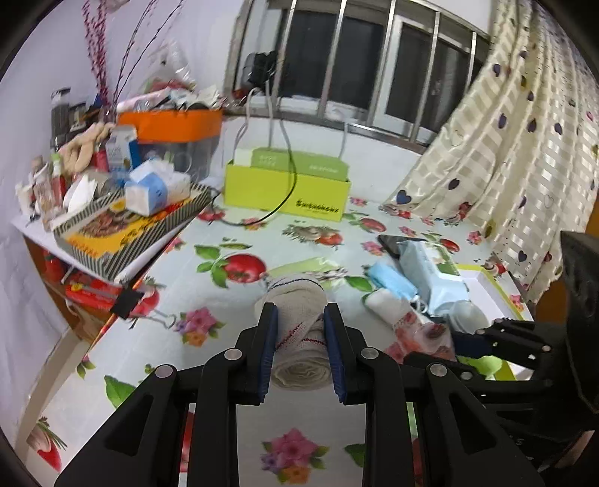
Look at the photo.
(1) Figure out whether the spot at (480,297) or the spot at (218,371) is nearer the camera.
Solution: The spot at (218,371)
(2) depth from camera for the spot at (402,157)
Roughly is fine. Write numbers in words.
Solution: Fifty-nine centimetres
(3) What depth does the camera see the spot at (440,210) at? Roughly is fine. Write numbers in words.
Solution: Sixty-three centimetres
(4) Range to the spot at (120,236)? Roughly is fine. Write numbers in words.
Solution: Thirty-four centimetres
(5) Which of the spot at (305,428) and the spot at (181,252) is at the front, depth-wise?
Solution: The spot at (305,428)
